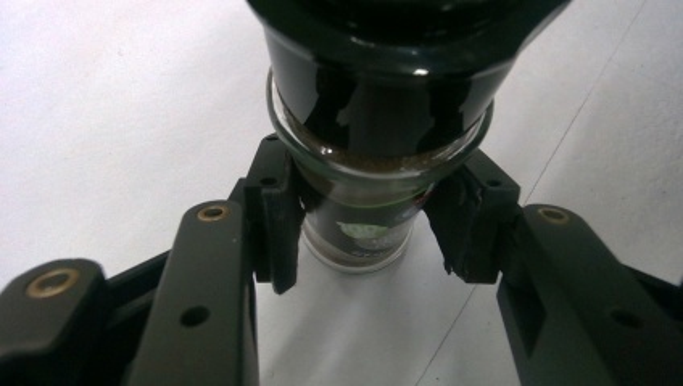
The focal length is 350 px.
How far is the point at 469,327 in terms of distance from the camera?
0.119 metres

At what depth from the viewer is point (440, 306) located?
122mm

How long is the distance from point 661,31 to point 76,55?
0.299 m

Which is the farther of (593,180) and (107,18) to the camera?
(107,18)

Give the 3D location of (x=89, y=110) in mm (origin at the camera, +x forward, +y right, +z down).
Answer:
(155, -112, -37)

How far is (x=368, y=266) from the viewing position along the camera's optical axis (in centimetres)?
11.4

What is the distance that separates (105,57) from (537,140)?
0.677ft

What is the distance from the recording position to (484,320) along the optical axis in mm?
120

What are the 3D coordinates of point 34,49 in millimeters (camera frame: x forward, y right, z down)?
(170, -150, -70)

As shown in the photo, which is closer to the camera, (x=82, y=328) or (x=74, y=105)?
(x=82, y=328)

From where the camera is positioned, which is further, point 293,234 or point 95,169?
point 95,169

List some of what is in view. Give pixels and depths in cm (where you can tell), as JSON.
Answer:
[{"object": "label", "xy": [371, 234], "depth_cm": 8.0}, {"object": "small glass jar", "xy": [379, 135]}]

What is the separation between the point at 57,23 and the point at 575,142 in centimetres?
25.8

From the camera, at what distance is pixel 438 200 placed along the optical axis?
8.0 centimetres

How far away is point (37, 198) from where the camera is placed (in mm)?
137

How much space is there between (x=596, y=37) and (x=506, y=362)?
172mm

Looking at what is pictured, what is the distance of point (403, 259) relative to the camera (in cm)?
12.9

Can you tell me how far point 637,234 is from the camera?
0.443 feet
